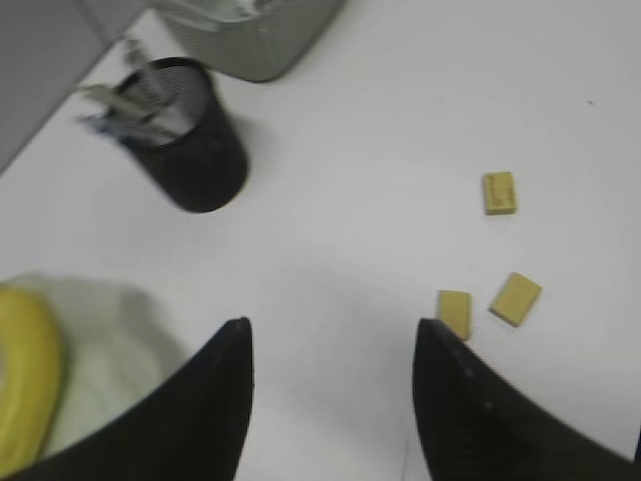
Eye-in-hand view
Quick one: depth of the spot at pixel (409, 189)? 39.9 cm
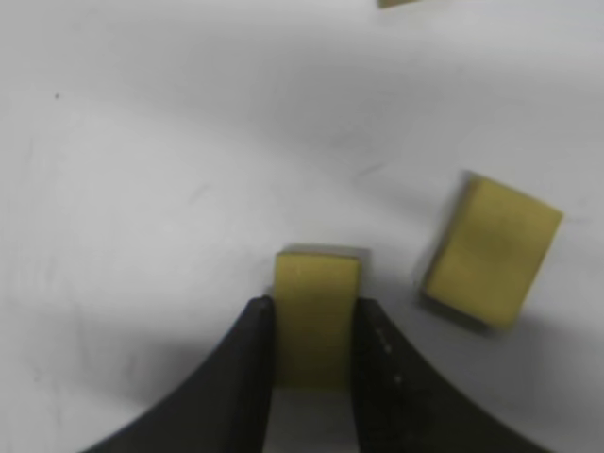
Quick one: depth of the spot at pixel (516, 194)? 11.4 cm
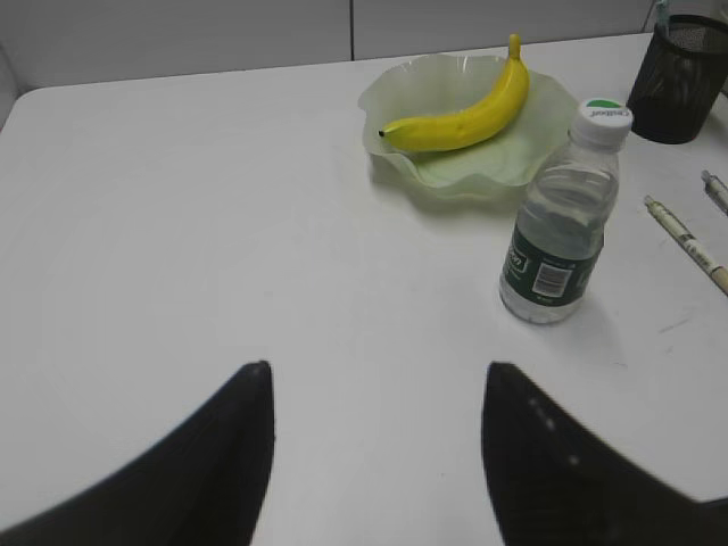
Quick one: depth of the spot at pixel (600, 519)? 6.6 cm
